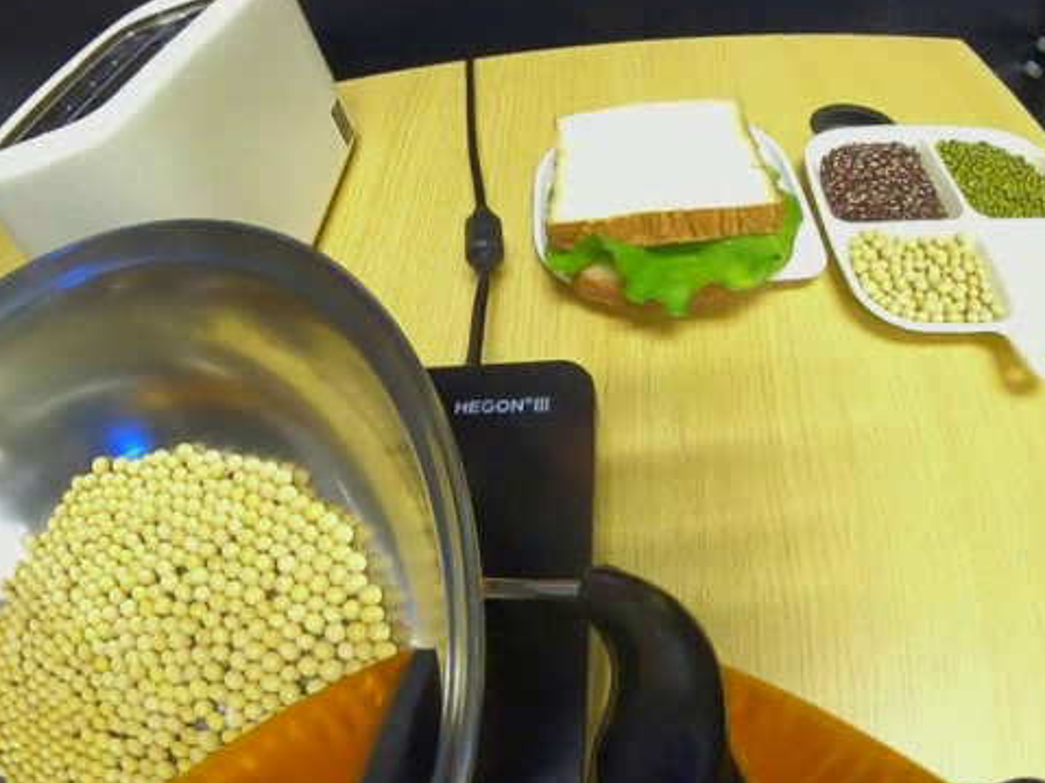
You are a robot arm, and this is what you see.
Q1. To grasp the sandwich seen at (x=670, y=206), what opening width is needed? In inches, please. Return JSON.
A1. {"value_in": 4.5}

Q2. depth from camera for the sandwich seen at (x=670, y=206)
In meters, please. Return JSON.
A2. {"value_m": 0.292}

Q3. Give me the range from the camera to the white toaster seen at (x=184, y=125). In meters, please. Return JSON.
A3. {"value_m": 0.274}

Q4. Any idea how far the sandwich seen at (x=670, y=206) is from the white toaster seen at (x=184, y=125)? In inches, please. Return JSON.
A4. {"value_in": 8.7}

